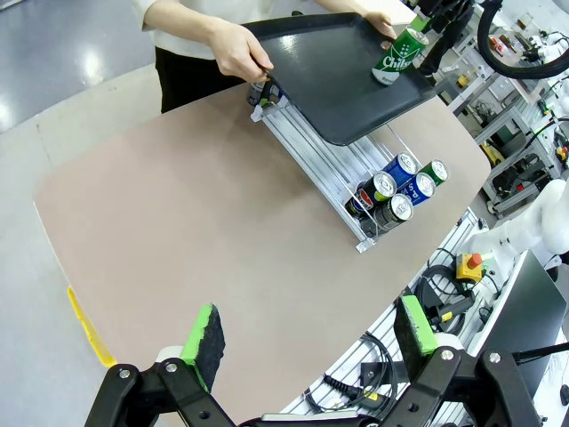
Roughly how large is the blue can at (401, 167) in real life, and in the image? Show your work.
Physical span ≈ 5.0 cm
Opposite edges: (393, 158), (410, 178)
Apparent span = √((410 - 393)² + (178 - 158)²) = 26 px
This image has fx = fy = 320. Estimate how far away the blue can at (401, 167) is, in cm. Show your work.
Depth = focal length · physical span / apparent span = 320 · 5.0 / 26 = 61.5 cm
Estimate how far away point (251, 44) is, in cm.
45.4
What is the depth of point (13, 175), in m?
1.222
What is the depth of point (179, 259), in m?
0.529
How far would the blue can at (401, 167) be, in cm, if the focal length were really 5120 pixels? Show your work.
Depth = focal length · physical span / apparent span = 5120 · 5.0 / 26 = 984.6 cm
